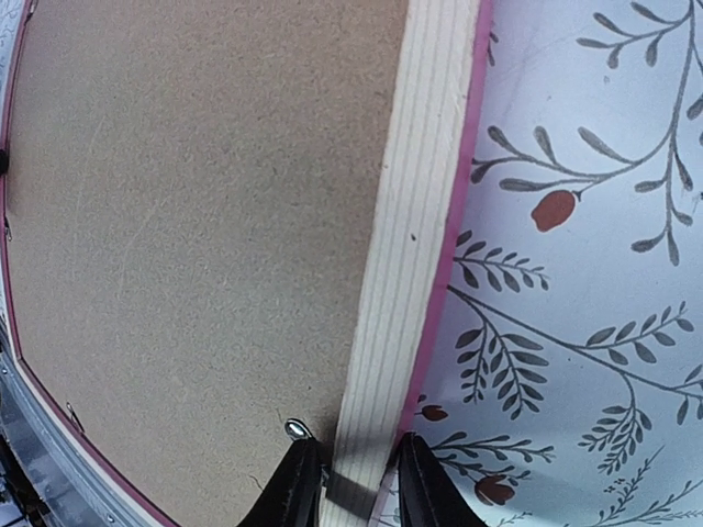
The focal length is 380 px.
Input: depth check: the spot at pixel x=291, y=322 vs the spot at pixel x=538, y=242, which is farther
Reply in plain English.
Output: Depth comparison of the spot at pixel x=291, y=322 and the spot at pixel x=538, y=242: the farther is the spot at pixel x=291, y=322.
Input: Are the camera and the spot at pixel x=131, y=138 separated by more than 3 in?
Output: yes
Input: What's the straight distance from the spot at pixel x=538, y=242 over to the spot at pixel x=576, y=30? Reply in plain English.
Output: Straight-line distance, the spot at pixel x=538, y=242 to the spot at pixel x=576, y=30: 2.0 in.
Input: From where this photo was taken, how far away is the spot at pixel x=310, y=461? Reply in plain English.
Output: The range from the camera to the spot at pixel x=310, y=461 is 3.1 in.
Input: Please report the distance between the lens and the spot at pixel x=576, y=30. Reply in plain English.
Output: Relative to the camera, the spot at pixel x=576, y=30 sits at a depth of 2.5 in.
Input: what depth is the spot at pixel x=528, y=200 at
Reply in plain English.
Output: By my estimate, the spot at pixel x=528, y=200 is 3.0 in from the camera.
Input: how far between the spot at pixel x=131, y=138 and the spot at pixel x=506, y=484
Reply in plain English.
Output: In the real scene, the spot at pixel x=131, y=138 and the spot at pixel x=506, y=484 are separated by 6.6 in, point to point.
